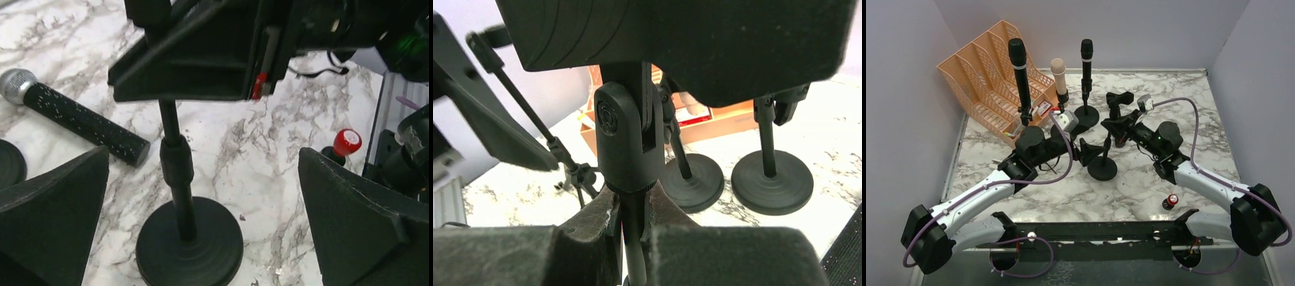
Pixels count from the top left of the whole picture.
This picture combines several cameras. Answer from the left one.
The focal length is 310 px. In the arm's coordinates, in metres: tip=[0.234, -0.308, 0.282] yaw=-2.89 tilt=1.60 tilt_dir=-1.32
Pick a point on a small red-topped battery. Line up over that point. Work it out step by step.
Small red-topped battery: pixel (346, 141)
Spot straight below the gripper: (173, 276)
Error right in the image ≈ 0.223 m
Error up in the image ≈ 0.177 m
Image right, in the arm's axes = (cos(yaw), sin(yaw)) = (cos(-2.89), sin(-2.89)) = (-0.969, -0.249)
Image up, in the arm's axes = (-sin(yaw), cos(yaw)) = (0.249, -0.969)
Move = error right × image right + error up × image up = 0.223 × (-0.969, -0.249) + 0.177 × (0.249, -0.969) = (-0.172, -0.227) m
Target = tip + move = (0.234, -0.308) + (-0.172, -0.227) = (0.062, -0.535) m
Distance to move = √((-0.172)² + (-0.227)²) = 0.285 m
Lined up to begin with (within 0.02 m)? 0.285 ≥ 0.02, so no
